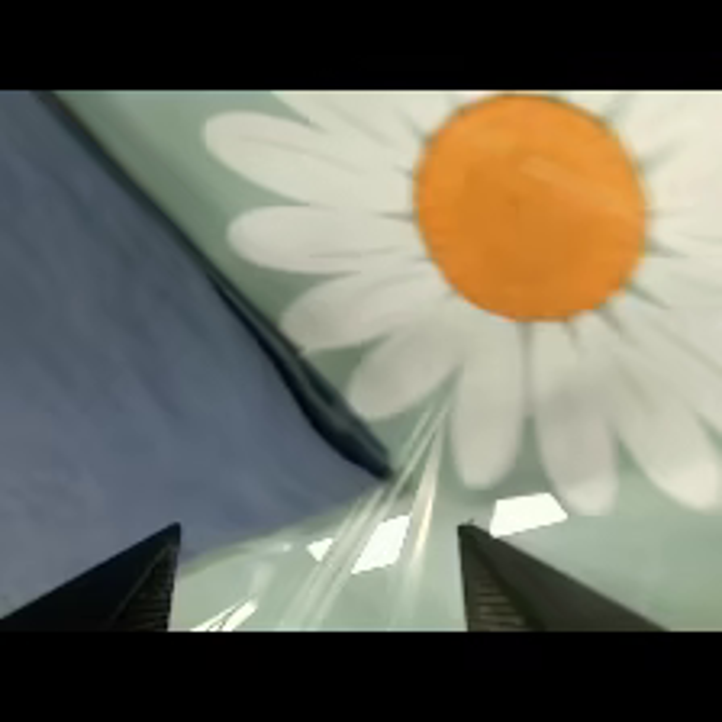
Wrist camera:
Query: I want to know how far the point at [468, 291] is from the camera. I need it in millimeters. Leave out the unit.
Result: 148
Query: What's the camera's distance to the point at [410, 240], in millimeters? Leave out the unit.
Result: 146
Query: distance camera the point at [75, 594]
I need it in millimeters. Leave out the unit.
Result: 146
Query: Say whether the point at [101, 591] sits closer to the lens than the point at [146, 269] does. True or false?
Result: true
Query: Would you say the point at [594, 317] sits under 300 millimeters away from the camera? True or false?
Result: true
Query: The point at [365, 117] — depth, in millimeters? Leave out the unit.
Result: 136
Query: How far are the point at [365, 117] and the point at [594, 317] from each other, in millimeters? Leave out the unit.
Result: 57
